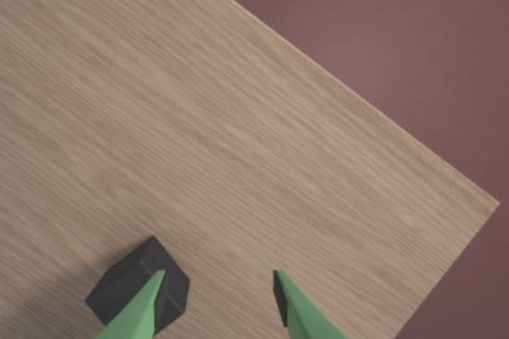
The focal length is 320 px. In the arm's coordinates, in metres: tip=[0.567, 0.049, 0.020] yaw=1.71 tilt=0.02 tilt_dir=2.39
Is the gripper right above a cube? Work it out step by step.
Cube: at (132, 281)
Where the gripper would land: (219, 225)
Gap right in the image ≈ -0.055 m
Gap up in the image ≈ -0.021 m
Image right, in the arm's axes = (cos(yaw), sin(yaw)) = (cos(1.71), sin(1.71)) = (-0.139, 0.990)
Image up, in the arm's axes = (-sin(yaw), cos(yaw)) = (-0.990, -0.139)
Move = gap right · image right + gap up · image up = -0.055 · (-0.139, 0.990) + (-0.021) · (-0.990, -0.139) = (0.028, -0.052) m
Target = tip + move = (0.567, 0.049) + (0.028, -0.052) = (0.595, -0.003) m
Length of the move = √(0.028² + (-0.052)²) = 0.059 m
Lined up (within 0.02 m)? 0.059 ≥ 0.02, so no
